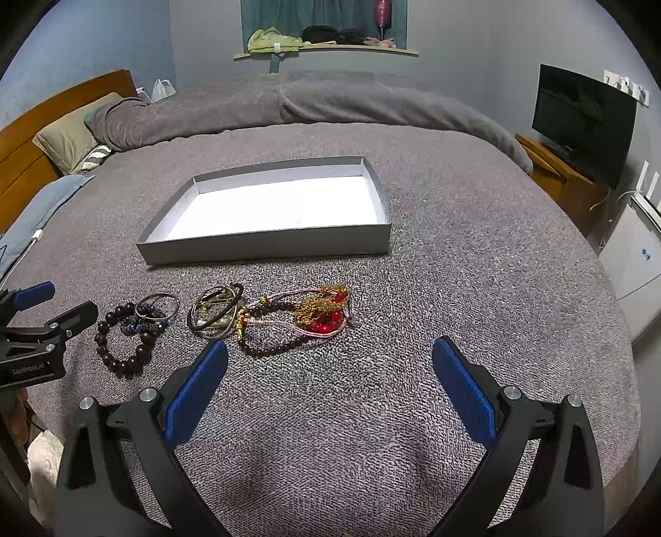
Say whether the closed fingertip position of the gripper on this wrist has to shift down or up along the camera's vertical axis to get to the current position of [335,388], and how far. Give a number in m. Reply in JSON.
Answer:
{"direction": "down", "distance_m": 0.051}

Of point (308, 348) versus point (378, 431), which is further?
point (308, 348)

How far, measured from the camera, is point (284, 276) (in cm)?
24.5

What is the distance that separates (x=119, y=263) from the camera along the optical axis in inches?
10.98

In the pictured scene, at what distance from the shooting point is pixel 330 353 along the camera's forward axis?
193mm

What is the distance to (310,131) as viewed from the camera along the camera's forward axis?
2.008 ft

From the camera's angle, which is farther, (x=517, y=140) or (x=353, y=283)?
(x=517, y=140)

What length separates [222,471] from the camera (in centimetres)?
13.0

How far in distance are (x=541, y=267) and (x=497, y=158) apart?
422 millimetres

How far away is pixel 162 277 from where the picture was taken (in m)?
0.25

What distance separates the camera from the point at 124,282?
0.25 metres

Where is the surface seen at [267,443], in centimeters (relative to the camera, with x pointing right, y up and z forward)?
(-4.3, -12.4, 14.9)

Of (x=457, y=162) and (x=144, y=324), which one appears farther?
(x=457, y=162)

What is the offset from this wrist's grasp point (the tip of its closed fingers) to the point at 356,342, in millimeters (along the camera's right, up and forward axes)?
(22, -20, 66)

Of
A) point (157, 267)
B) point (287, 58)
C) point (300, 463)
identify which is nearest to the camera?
point (300, 463)

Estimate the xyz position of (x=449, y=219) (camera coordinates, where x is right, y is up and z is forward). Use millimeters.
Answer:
(157, 67, 297)

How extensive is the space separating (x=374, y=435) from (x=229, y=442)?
0.349 feet

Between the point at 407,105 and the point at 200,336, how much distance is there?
30.56 inches

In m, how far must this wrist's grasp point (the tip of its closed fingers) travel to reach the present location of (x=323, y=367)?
0.07

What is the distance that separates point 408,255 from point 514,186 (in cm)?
34.4

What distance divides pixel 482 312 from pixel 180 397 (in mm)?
237

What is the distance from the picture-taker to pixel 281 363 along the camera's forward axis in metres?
0.19

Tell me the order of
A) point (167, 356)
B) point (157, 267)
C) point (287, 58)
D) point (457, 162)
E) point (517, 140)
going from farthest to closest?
point (287, 58) → point (517, 140) → point (457, 162) → point (157, 267) → point (167, 356)

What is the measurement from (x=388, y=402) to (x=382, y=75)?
1.44 meters

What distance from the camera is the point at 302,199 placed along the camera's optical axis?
1.141 feet

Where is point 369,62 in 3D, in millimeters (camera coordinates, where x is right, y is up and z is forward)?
(363, 1795, 1625)

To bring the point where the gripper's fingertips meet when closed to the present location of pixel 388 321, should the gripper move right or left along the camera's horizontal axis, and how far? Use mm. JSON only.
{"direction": "right", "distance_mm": 49}
